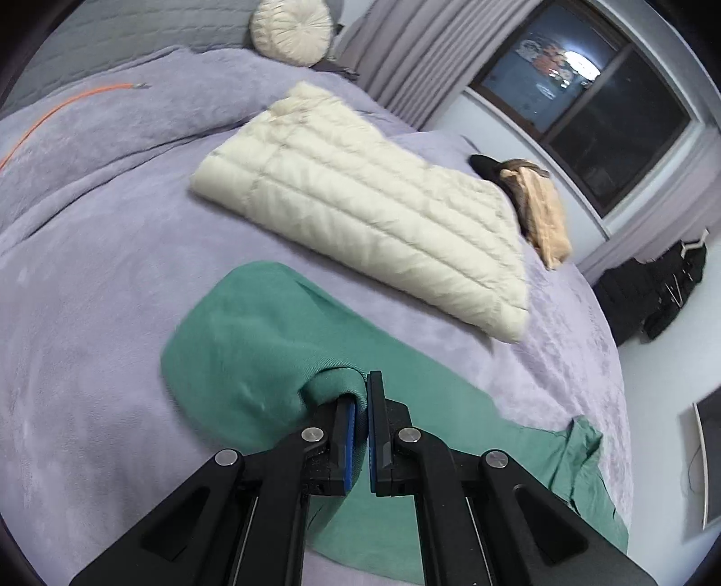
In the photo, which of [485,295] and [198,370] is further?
[485,295]

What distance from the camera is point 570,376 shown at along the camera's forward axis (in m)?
0.470

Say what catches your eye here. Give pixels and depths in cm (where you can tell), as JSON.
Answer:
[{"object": "green shirt", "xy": [252, 343]}, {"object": "lavender bed cover", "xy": [90, 294]}, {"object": "round cushion", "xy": [289, 29]}, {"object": "cream quilted jacket", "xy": [361, 202], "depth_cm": 24.6}]

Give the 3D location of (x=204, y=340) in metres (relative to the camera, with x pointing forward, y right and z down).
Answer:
(0.155, -0.102, 0.021)

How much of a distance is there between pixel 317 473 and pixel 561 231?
1.121 m

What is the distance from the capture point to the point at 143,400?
130 millimetres

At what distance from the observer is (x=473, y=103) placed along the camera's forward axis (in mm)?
1301

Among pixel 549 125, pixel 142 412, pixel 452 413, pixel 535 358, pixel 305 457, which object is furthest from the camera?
pixel 549 125

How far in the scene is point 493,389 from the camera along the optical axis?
12.78 inches

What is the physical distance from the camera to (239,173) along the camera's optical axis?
0.709 feet

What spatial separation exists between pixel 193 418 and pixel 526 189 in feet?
3.388

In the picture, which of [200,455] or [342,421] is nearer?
[342,421]

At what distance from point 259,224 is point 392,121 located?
42.58 inches

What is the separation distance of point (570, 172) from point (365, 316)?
194.4 centimetres

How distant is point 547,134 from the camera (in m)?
1.271

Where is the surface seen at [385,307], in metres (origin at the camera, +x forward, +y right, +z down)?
(0.277, 0.022, 0.001)

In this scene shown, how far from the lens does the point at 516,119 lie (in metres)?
1.306

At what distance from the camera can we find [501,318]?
29.3 centimetres
